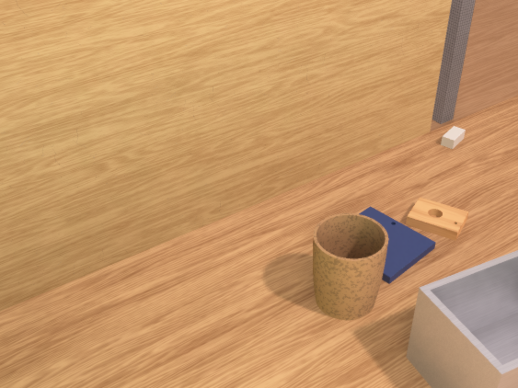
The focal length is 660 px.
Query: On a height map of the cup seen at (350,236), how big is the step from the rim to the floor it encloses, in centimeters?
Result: 9.1 centimetres
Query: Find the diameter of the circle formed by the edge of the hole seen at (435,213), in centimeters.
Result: 1.9 centimetres
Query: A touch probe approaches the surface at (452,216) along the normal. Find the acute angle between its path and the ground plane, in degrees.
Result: 90°
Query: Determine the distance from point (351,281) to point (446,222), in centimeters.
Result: 22.1 centimetres
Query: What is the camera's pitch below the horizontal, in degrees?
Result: 36°
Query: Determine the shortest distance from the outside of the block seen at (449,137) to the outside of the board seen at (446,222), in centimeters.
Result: 16.2 centimetres
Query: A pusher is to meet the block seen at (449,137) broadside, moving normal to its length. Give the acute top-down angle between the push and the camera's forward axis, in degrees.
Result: 51°
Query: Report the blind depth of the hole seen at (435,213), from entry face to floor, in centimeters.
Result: 1.1 centimetres
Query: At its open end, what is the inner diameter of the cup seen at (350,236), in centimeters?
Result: 7.3 centimetres
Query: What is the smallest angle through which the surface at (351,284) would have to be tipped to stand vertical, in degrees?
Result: 2°
